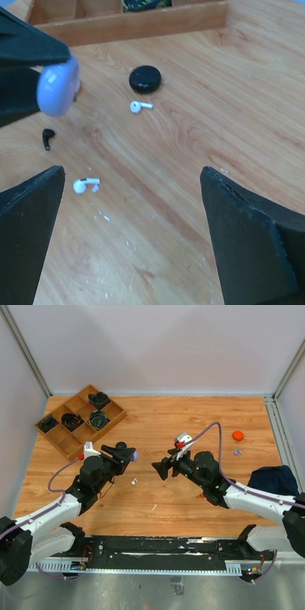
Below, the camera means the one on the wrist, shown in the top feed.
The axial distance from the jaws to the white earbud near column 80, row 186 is 86 millimetres.
